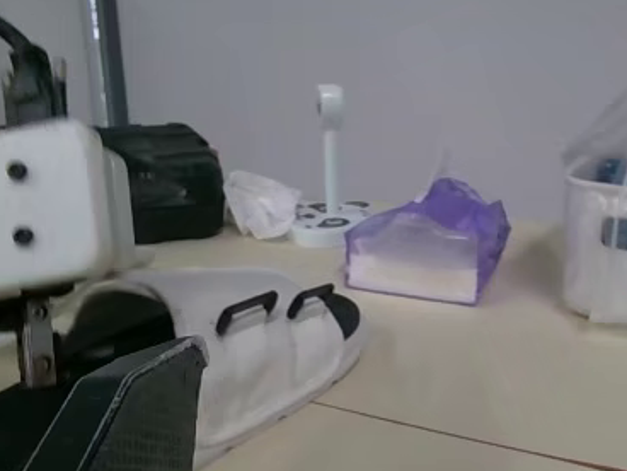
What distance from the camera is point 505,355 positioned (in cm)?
37.8

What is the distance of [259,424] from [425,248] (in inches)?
7.80

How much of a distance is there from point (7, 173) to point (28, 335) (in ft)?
0.273

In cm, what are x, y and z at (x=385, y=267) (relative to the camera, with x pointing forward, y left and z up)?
(45.5, -5.0, -2.2)

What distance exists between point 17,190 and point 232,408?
136 mm

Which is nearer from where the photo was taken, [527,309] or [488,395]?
[488,395]

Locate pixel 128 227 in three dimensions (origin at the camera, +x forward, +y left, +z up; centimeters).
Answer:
(22.7, 6.1, 0.2)

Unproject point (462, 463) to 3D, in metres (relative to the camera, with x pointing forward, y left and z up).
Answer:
(0.278, -0.064, -0.099)

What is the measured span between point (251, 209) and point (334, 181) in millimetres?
88

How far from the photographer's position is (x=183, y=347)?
0.098 meters

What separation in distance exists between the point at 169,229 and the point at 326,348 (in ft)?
0.947

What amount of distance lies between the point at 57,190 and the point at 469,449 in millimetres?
199

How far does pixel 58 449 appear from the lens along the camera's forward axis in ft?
0.222

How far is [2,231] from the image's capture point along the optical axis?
0.696ft

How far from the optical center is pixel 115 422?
7.2cm

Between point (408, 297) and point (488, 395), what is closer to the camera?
point (488, 395)

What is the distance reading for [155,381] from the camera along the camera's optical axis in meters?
0.084

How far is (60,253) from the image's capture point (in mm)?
210

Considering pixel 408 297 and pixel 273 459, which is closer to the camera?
pixel 273 459

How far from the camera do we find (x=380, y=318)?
42.3 centimetres

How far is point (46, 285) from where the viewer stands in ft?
0.706
